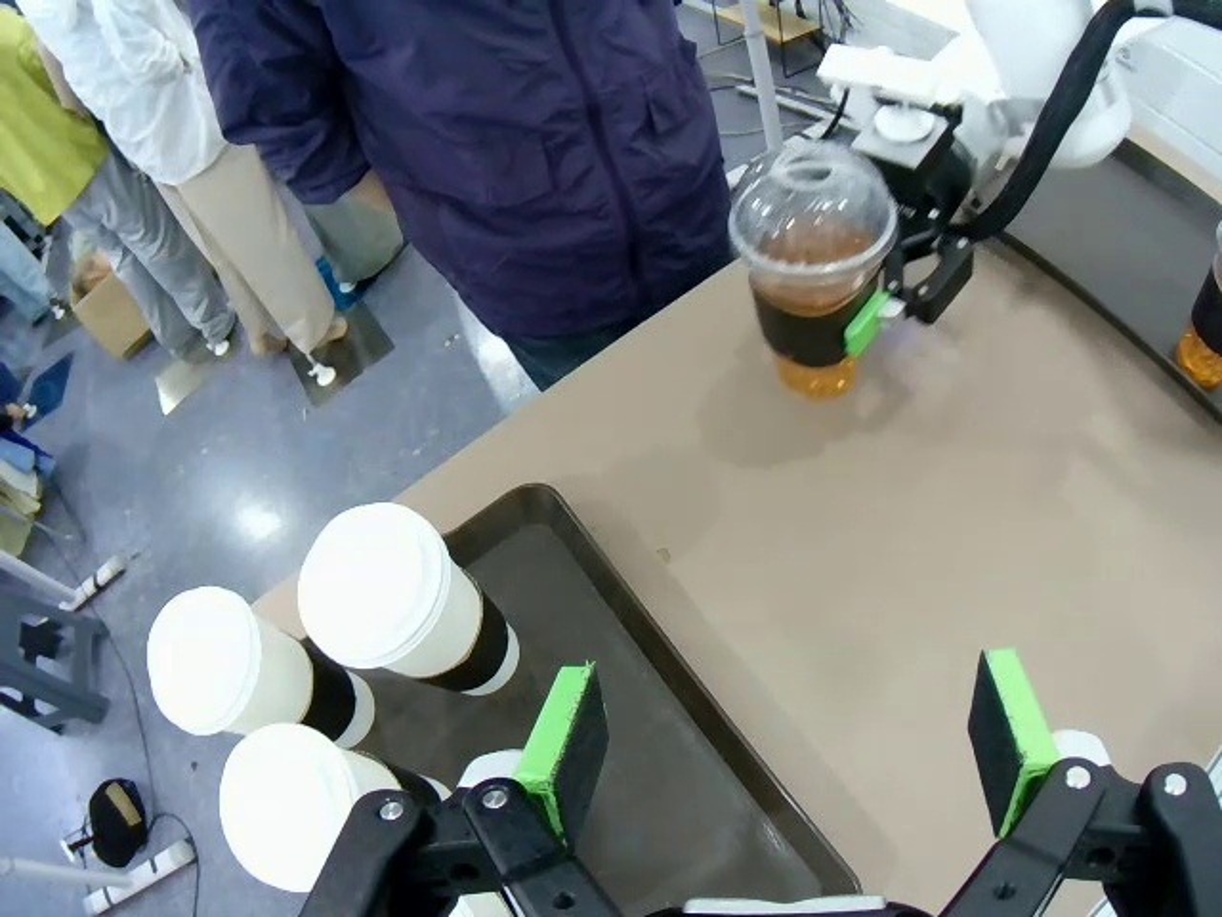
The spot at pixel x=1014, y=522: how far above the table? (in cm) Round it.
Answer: The spot at pixel x=1014, y=522 is 0cm above the table.
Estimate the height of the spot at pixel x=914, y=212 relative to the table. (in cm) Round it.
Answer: Relative to the table, the height of the spot at pixel x=914, y=212 is 15cm.
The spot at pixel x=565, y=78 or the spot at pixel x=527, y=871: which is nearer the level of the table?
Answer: The one that's lower is the spot at pixel x=565, y=78.
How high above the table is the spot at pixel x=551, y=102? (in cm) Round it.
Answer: Relative to the table, the height of the spot at pixel x=551, y=102 is 17cm.
